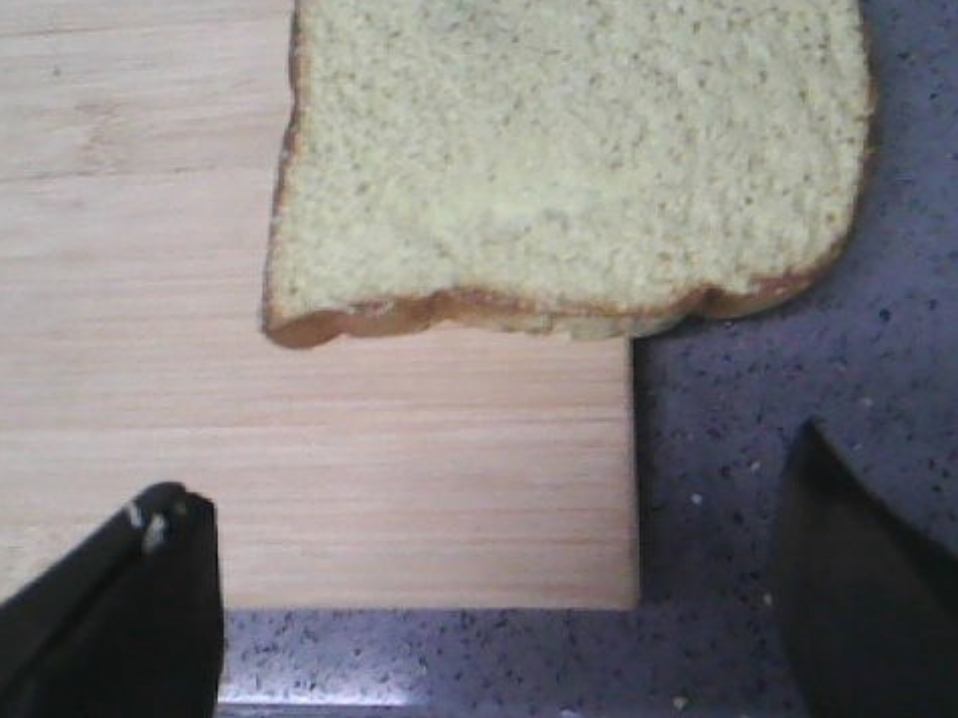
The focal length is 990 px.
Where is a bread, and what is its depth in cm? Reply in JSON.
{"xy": [581, 115], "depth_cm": 23.7}
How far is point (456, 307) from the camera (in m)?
0.23
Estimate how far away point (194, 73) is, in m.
0.28
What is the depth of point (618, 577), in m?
0.22
